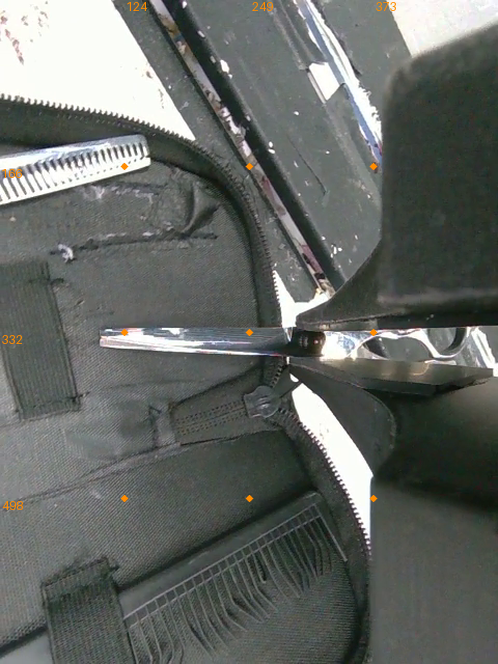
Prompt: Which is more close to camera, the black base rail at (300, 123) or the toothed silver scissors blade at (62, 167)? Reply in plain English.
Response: Of the black base rail at (300, 123) and the toothed silver scissors blade at (62, 167), nearest the camera position is the toothed silver scissors blade.

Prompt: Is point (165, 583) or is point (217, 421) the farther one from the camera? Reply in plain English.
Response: Of point (165, 583) and point (217, 421), the one farther from the camera is point (217, 421).

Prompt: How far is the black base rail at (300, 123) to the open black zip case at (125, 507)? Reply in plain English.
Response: The real-world distance between the black base rail at (300, 123) and the open black zip case at (125, 507) is approximately 16.9 centimeters.

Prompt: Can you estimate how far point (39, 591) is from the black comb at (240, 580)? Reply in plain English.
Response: Measured in 3D, the distance from the black comb at (240, 580) to point (39, 591) is 5.4 centimeters.

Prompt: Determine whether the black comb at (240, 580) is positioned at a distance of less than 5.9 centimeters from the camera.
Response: No.

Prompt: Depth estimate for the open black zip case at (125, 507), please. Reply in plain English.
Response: Along the camera's viewing axis, the open black zip case at (125, 507) is 11.8 centimeters out.

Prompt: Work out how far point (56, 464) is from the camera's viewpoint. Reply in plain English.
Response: The camera depth at point (56, 464) is 11.6 centimeters.

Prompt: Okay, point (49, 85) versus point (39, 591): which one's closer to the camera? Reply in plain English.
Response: Comparing point (49, 85) and point (39, 591), the smaller distance from the camera belongs to point (39, 591).

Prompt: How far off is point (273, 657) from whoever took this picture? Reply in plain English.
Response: Point (273, 657) appears at a camera distance of 11.3 centimeters.

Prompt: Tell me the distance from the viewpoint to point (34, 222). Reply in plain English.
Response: Point (34, 222) has a depth from the camera of 11.5 centimeters.

